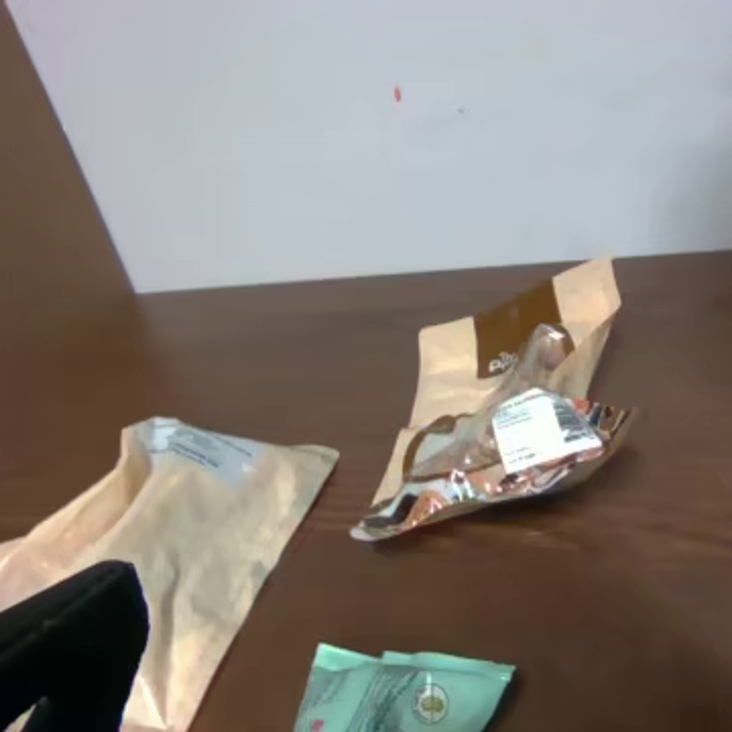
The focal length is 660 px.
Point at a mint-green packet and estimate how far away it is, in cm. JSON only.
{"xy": [419, 692], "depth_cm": 23.3}
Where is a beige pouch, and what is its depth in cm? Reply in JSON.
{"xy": [194, 511], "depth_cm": 34.8}
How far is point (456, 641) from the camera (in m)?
0.292
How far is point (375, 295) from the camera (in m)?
0.632
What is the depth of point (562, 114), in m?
0.558
